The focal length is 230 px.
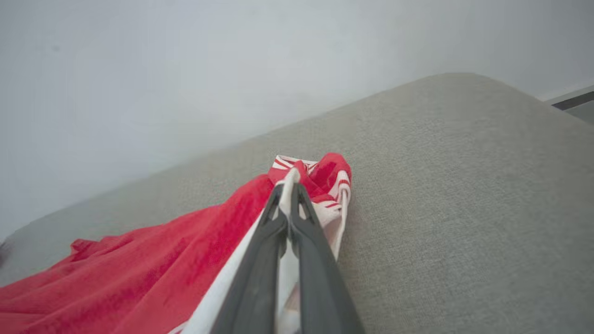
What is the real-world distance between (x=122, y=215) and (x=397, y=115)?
46.5 cm

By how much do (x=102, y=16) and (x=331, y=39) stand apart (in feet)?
1.408

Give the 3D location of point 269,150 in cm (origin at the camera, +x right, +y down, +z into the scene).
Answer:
(-4.5, -5.3, 36.3)

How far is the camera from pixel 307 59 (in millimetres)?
476

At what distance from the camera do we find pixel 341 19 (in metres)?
0.438

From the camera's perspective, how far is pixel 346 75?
505 millimetres

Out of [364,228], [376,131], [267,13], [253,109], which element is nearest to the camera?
[364,228]

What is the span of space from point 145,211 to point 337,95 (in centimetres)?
45.2

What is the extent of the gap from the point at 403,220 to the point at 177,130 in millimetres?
533

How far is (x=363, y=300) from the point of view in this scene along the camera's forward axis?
17.0 cm

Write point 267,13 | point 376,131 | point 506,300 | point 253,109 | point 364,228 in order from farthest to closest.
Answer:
point 253,109, point 267,13, point 376,131, point 364,228, point 506,300

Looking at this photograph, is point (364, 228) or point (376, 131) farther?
point (376, 131)

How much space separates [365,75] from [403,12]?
13.1cm

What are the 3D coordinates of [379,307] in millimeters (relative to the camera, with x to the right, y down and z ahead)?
(60, 90, 163)

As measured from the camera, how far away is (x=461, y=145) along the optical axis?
0.820ft

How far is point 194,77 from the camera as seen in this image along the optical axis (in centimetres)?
47.3

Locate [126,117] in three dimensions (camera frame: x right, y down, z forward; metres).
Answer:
(-0.389, -0.153, 0.506)

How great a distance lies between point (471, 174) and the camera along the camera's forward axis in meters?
0.217

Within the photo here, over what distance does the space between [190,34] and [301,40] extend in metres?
0.215

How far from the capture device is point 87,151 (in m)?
0.544

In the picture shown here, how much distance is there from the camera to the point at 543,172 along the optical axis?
0.645ft

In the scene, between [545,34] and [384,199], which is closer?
[384,199]

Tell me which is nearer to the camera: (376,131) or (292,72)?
(376,131)
